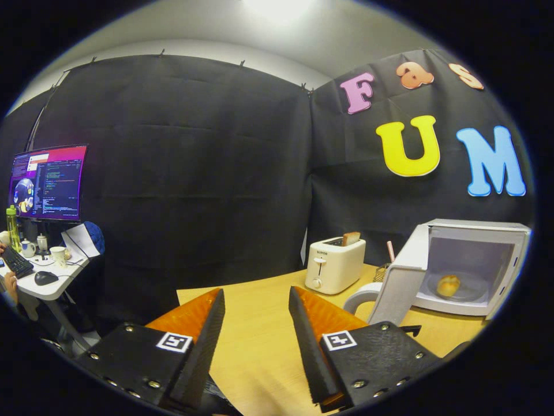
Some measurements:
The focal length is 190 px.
the white toaster at (x=333, y=264) camera depth ... 47.6cm
the wooden table at (x=258, y=329) ↔ the white toaster at (x=333, y=264) distance ... 27.4cm
straight-line distance the surface at (x=354, y=255) to the surface at (x=223, y=186) ... 63.8cm
d_depth(the surface at (x=197, y=89), the wooden table at (x=258, y=329)) ... 42.4cm
range the surface at (x=362, y=144) to the surface at (x=276, y=209) ... 60.7cm
the surface at (x=100, y=224) distance from viewpoint ... 52.8cm
